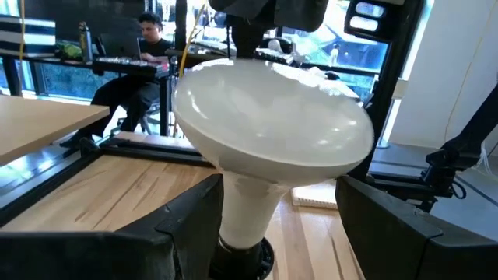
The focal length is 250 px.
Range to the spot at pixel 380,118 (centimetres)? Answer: Roughly 60.0 cm from the viewpoint.
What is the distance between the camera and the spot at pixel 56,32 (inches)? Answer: Close to 68.3 in.
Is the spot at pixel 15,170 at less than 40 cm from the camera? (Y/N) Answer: N
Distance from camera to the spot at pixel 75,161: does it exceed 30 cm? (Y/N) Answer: Y
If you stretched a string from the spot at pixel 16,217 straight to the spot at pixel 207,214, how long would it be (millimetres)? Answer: roughly 525 mm
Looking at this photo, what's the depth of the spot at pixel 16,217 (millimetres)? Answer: 424 mm from the camera.
